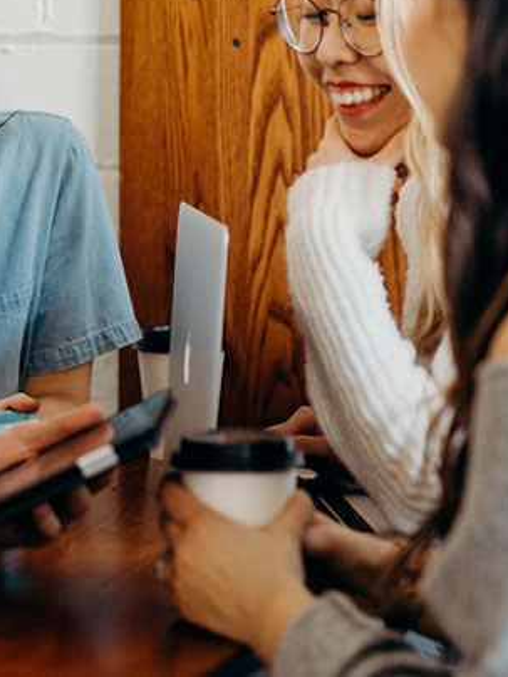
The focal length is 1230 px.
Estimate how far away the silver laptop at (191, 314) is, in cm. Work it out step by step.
Edge pixels: (183, 202), (167, 458)
True size ~ 22.6 cm
Size in pixels = sqrt((183 - 167)**2 + (458 - 202)**2) = 256 px
Distance = focal length * true size / size in pixels = 1230 * 22.6 / 256 = 108.6 cm
